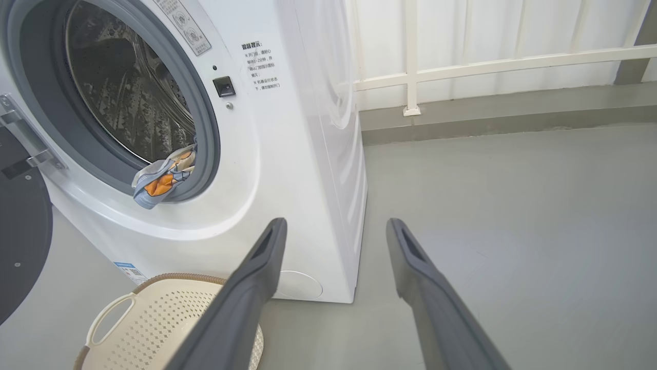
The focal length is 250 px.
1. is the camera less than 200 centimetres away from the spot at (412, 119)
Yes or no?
Yes.
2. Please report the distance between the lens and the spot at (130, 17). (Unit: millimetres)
That's 262 millimetres.
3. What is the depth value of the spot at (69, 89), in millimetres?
The camera is 405 millimetres from the spot at (69, 89).
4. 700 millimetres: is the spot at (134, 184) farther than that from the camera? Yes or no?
No.
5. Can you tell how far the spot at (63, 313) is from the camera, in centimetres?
About 65.3 centimetres.
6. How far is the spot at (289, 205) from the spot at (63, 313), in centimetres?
Straight line: 80.9 centimetres.
